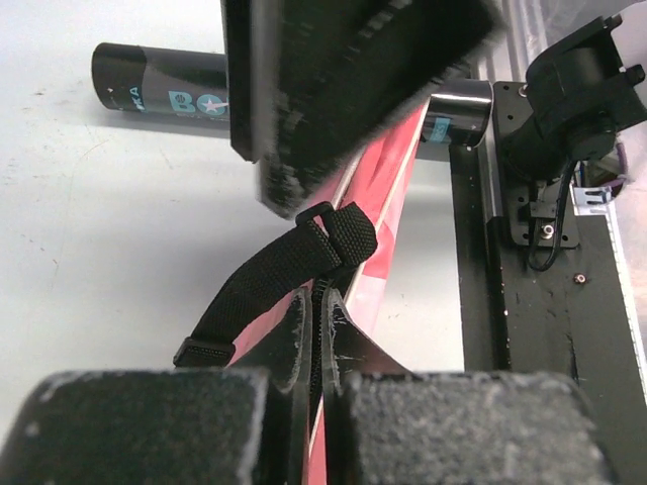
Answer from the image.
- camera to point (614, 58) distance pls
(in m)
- 0.28 m.
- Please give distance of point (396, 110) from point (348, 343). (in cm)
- 6 cm.
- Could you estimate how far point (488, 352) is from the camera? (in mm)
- 369 mm.
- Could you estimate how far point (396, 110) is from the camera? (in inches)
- 4 in.
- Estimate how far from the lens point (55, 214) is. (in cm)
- 40 cm.
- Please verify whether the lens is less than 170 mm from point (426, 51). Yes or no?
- Yes.
